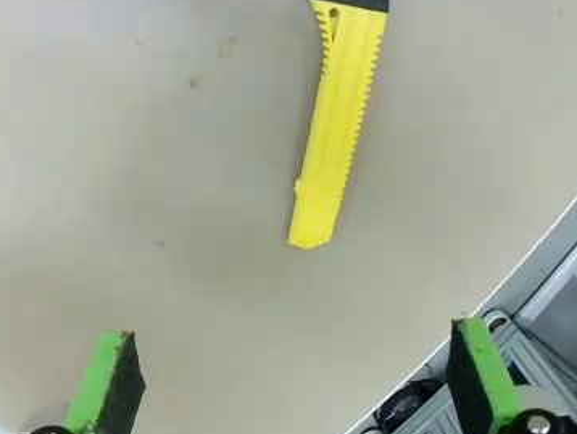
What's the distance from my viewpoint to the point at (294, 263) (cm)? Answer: 32.1
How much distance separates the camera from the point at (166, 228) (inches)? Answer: 11.8
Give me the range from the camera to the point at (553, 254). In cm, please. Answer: 148.9
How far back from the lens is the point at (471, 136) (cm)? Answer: 30.5
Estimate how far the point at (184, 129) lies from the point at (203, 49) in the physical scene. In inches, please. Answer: 1.6
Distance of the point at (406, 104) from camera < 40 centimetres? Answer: yes
